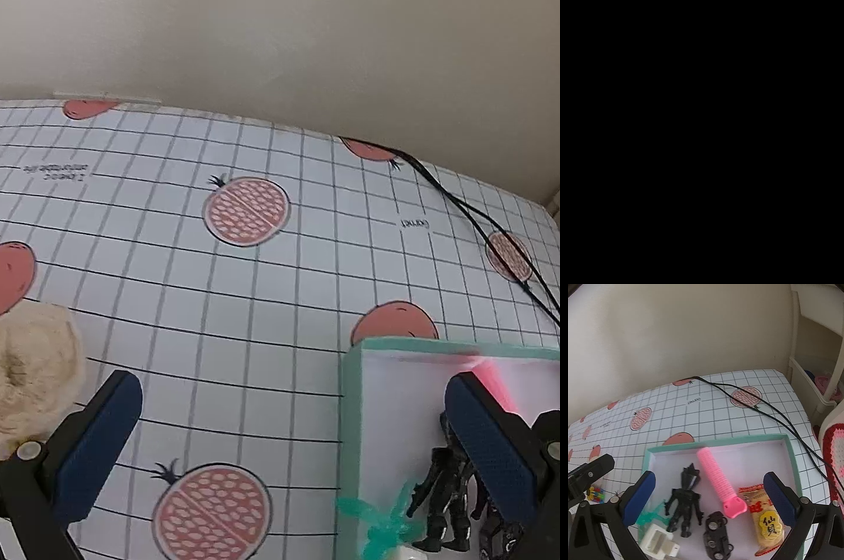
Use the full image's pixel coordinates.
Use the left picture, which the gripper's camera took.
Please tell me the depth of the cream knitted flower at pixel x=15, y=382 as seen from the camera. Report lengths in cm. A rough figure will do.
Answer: 14
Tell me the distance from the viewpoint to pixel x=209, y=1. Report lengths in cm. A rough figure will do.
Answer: 28
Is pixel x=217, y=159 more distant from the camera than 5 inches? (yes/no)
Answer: Yes
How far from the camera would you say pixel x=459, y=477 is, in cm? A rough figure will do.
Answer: 17
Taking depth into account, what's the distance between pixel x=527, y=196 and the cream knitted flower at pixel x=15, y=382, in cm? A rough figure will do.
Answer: 62
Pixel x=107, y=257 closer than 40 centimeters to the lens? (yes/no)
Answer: Yes
